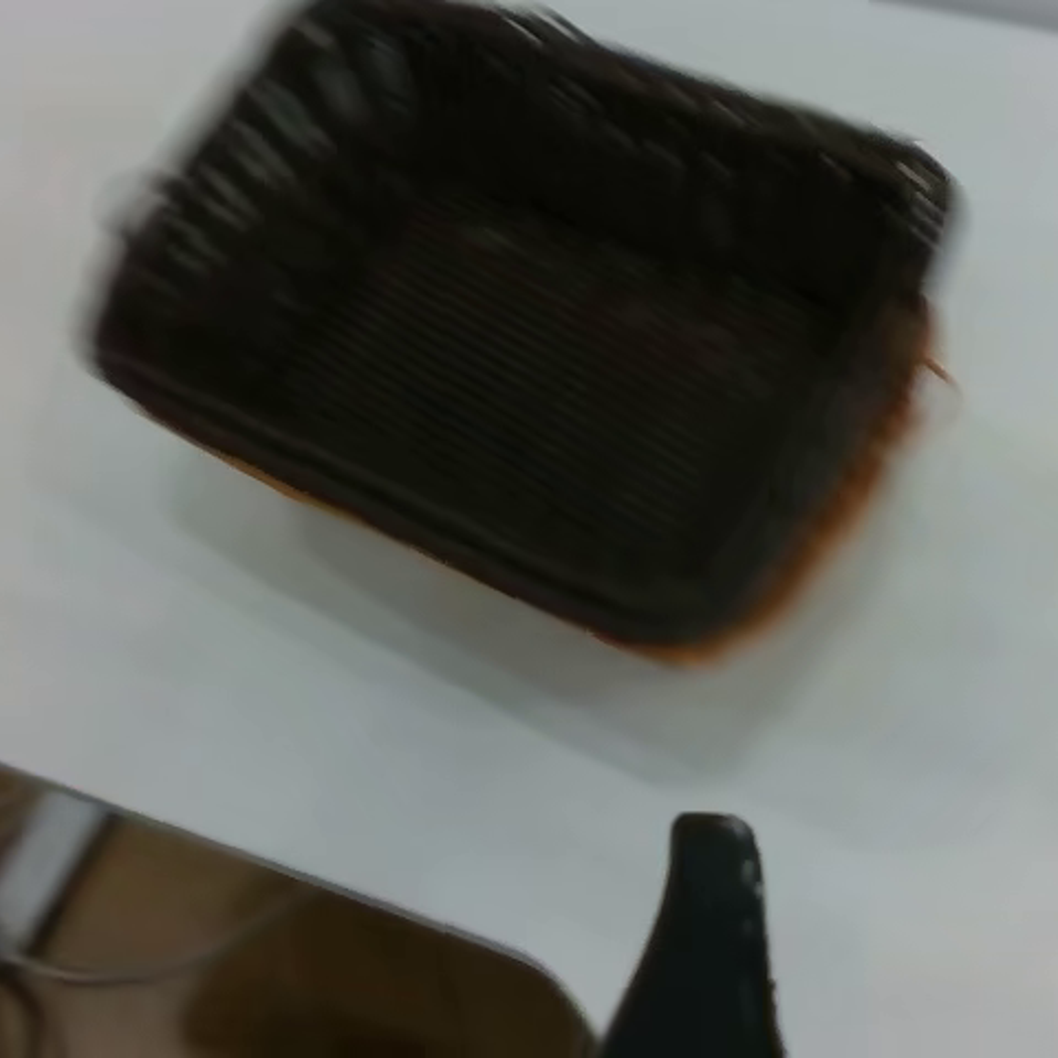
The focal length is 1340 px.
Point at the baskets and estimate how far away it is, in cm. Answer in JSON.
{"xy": [523, 355], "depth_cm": 63.4}
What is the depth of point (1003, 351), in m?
0.64
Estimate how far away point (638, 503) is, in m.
0.59
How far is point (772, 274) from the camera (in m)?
0.60
